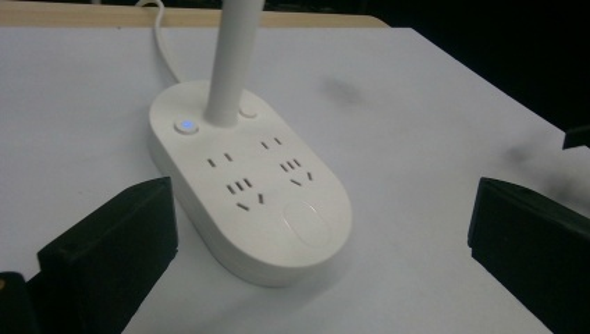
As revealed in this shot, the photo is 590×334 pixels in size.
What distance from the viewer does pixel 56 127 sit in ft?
0.70

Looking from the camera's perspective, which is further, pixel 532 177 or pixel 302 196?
pixel 532 177

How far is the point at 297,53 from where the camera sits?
0.41m

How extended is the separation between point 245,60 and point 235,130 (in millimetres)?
55

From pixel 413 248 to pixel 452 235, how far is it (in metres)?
0.05

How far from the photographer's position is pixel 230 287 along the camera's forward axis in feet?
0.58

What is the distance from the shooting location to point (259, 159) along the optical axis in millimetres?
212

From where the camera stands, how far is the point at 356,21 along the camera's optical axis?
62.9 cm

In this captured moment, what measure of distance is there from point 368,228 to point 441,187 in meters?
0.12

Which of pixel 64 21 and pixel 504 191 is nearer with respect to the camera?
pixel 504 191

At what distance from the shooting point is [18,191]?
0.579ft

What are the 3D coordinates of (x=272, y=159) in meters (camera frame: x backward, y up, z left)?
(-0.216, 0.005, 0.015)

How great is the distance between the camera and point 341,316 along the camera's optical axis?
0.19m

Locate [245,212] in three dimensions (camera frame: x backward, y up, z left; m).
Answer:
(-0.180, -0.027, 0.029)

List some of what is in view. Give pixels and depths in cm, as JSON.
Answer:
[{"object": "blue-lit button", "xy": [185, 125], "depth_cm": 20.9}, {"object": "stem", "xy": [233, 63], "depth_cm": 18.6}]

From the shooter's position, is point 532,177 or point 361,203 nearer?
point 361,203

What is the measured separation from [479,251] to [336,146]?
0.729 feet

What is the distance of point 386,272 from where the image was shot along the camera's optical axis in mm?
219
